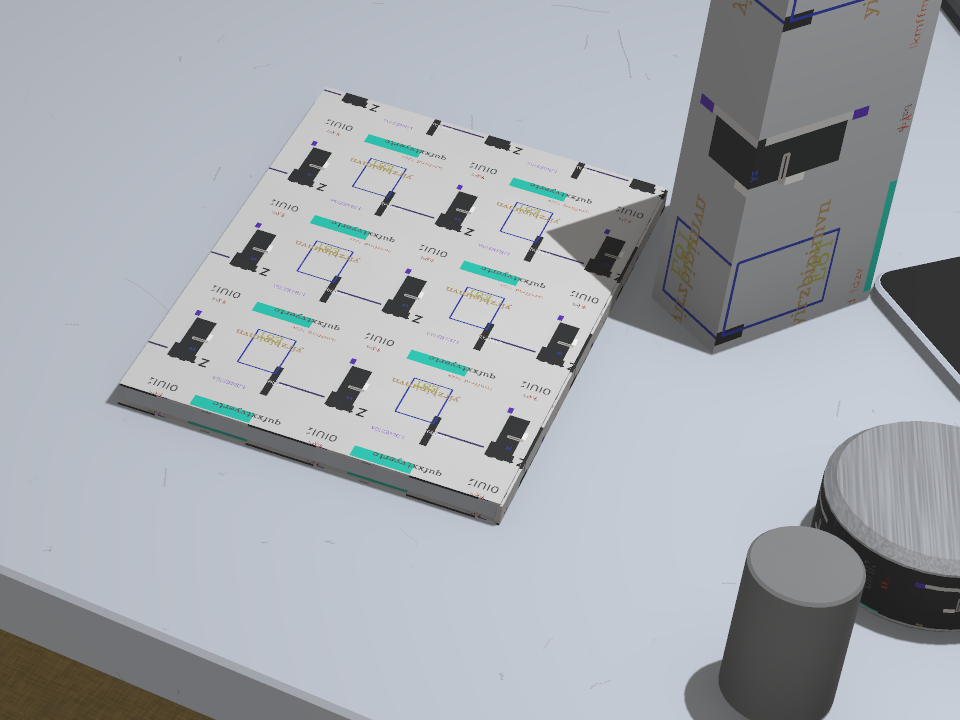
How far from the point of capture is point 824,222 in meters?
1.377

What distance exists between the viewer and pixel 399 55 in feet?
4.993

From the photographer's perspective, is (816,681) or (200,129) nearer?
(816,681)

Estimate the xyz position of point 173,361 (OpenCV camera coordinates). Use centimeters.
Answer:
(-11.5, 0.1, 132.3)

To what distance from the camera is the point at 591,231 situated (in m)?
1.422

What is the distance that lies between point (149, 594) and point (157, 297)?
170mm

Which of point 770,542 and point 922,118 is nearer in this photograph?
point 770,542

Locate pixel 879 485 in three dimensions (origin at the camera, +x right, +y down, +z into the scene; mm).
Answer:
(145, 46, 1280)

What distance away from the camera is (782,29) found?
1.290 metres

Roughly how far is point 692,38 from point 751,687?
0.430 meters

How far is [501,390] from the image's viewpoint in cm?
133.5

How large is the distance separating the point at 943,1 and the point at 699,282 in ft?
0.949

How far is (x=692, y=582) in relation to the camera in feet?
4.194

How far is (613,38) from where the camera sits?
5.099 feet

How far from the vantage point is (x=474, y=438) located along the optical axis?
1.310m

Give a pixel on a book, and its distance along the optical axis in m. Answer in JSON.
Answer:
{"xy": [400, 304], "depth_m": 1.368}

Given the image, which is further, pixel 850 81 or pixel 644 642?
pixel 850 81

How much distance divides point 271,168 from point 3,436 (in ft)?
0.635
